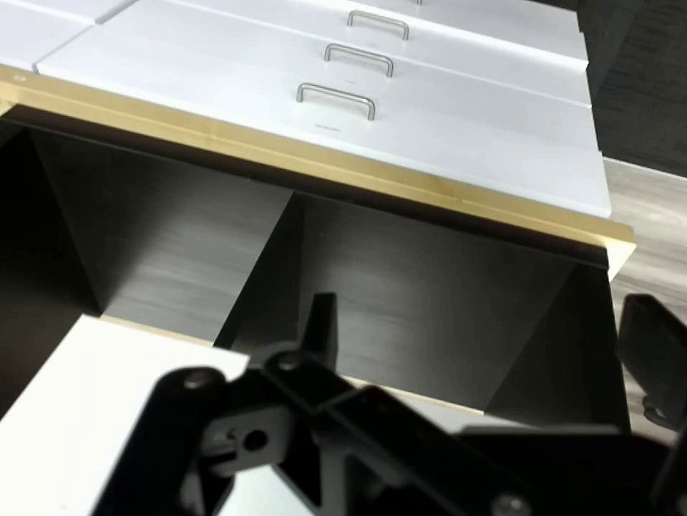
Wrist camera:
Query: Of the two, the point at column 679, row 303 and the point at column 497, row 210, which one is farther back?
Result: point at column 679, row 303
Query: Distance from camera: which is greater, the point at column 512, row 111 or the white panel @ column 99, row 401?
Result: point at column 512, row 111
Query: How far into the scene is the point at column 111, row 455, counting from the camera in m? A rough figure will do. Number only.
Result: 0.20
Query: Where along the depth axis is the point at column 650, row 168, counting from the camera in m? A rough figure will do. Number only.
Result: 1.49
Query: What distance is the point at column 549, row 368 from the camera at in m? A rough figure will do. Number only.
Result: 0.67
